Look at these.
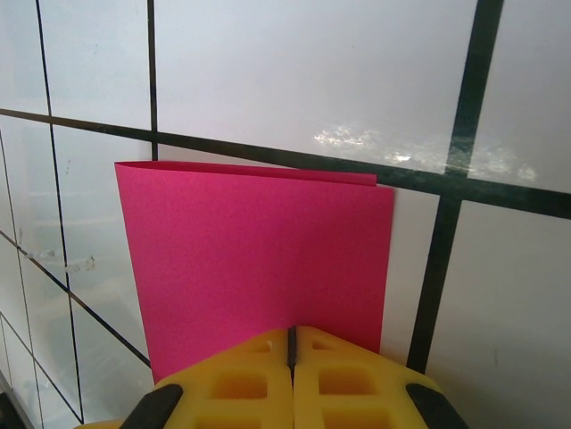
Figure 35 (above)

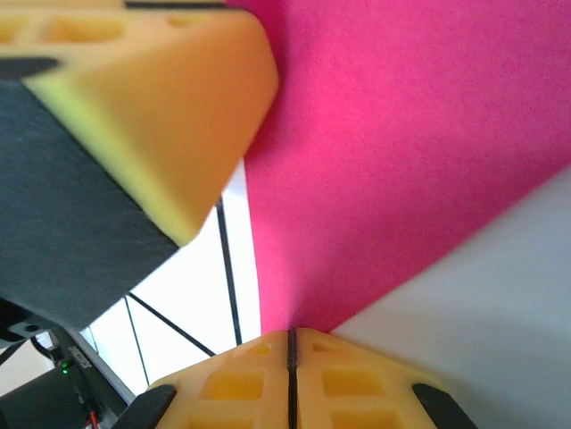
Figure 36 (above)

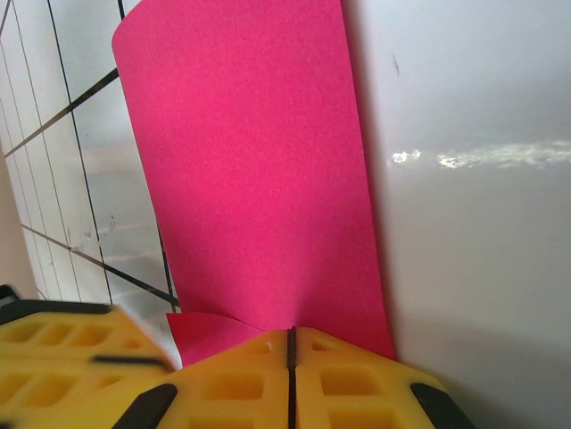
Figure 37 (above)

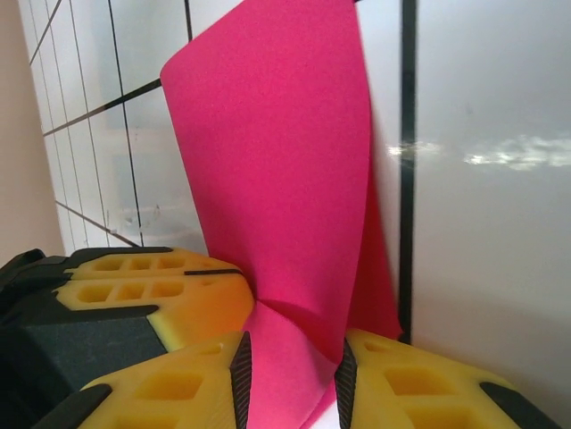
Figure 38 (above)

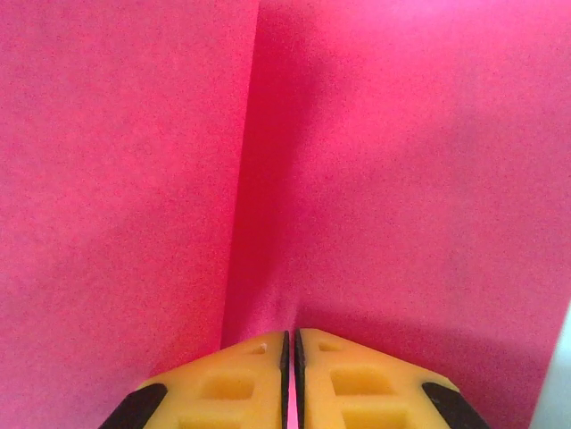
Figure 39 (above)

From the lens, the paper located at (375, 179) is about 7.7 centimetres away.
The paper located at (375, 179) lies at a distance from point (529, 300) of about 3.7 centimetres.
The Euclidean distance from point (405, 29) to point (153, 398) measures 8.3 centimetres.
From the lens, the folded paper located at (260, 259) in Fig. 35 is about 9.5 centimetres away.
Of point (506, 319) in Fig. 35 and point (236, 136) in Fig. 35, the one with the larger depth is point (236, 136) in Fig. 35.
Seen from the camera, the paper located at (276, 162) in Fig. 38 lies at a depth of 11.3 centimetres.
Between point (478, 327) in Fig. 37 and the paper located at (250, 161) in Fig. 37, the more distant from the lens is the paper located at (250, 161) in Fig. 37.
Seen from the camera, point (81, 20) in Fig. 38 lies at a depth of 26.3 centimetres.
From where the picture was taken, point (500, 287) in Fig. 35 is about 6.2 centimetres away.
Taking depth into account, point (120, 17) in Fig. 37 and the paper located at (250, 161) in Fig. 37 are 9.4 centimetres apart.
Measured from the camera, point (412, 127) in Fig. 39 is 7.2 centimetres away.
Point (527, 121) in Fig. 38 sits 6.1 centimetres from the camera.
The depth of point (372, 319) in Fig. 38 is 9.6 centimetres.
